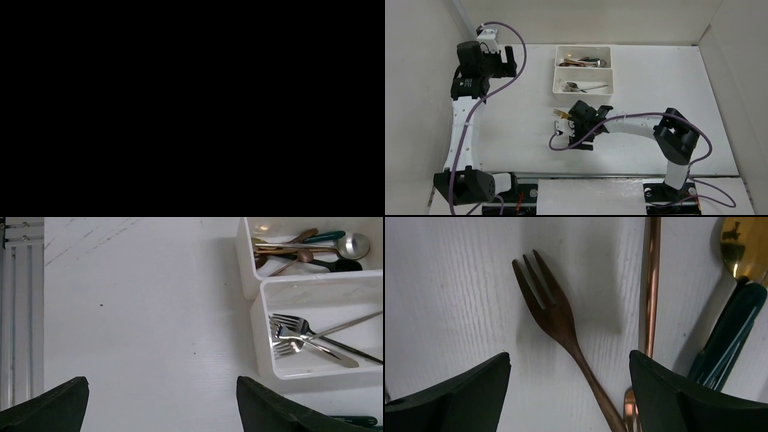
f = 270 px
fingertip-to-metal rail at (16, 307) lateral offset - 270 mm left
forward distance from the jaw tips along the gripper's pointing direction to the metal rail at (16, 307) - 287 mm
